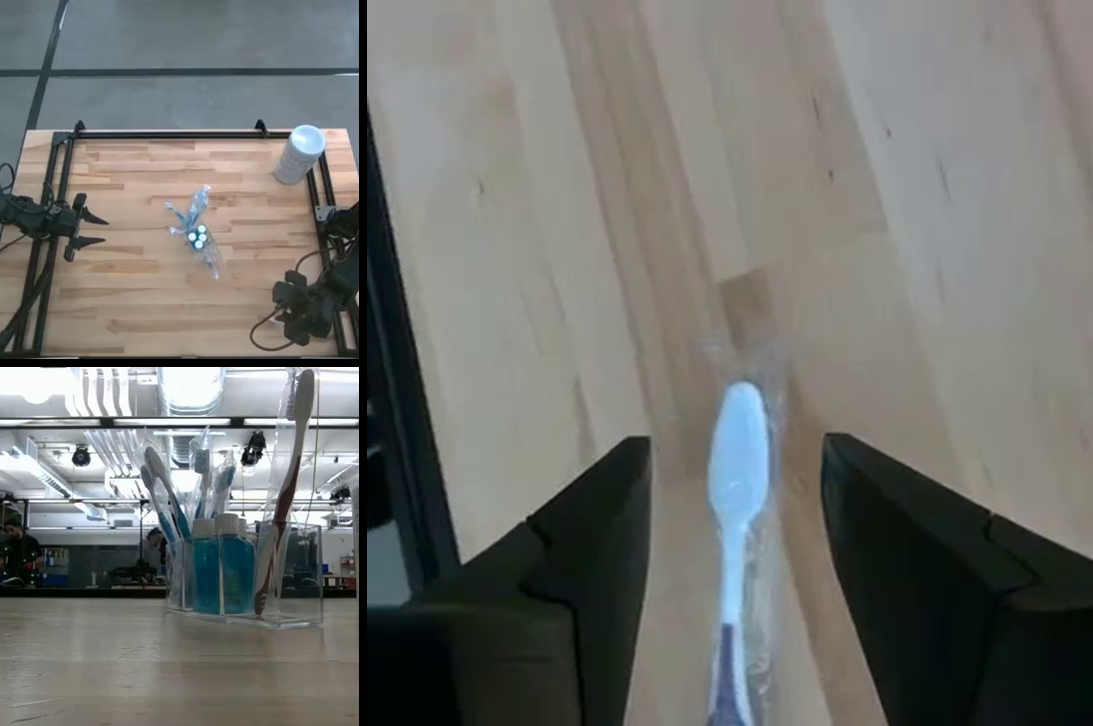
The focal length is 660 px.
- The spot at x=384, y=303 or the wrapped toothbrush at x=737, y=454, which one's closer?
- The wrapped toothbrush at x=737, y=454
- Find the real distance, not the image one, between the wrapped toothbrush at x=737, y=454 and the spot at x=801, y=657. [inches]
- 2.1 inches
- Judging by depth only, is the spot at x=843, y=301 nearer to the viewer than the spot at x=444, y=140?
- Yes
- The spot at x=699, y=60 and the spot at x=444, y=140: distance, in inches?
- 3.2 inches
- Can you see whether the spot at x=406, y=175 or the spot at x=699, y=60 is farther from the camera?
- The spot at x=406, y=175
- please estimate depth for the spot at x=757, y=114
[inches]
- 6.4 inches
